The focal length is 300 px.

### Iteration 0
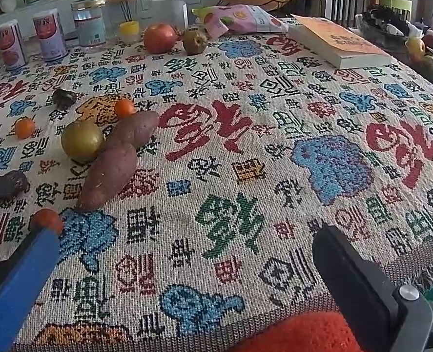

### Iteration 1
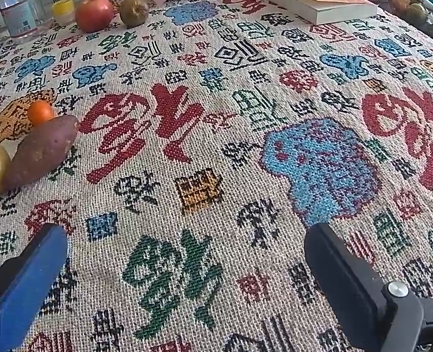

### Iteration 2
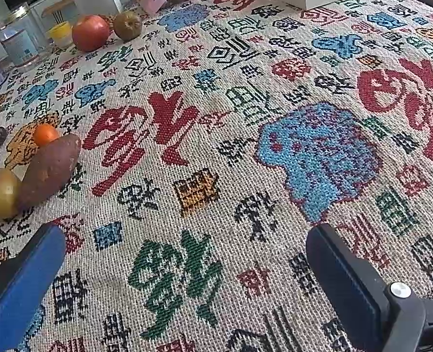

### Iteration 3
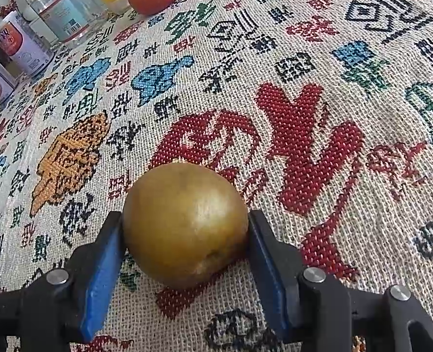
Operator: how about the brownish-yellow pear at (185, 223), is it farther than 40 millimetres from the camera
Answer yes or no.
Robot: Yes.
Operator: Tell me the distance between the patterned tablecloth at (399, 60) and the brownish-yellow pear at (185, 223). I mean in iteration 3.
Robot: 140 millimetres.
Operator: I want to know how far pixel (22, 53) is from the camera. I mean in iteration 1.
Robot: 425 millimetres.
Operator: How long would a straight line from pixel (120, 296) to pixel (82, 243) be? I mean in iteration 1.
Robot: 51 millimetres.
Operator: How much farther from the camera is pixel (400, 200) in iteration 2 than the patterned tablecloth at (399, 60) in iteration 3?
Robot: 41 millimetres.
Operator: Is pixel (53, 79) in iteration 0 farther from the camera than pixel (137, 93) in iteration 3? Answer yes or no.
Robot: Yes.
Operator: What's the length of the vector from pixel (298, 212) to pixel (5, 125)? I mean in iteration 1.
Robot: 327 millimetres.
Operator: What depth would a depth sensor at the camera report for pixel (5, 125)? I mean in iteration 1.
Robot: 288 millimetres.
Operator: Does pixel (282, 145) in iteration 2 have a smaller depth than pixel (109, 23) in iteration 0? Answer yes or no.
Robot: Yes.
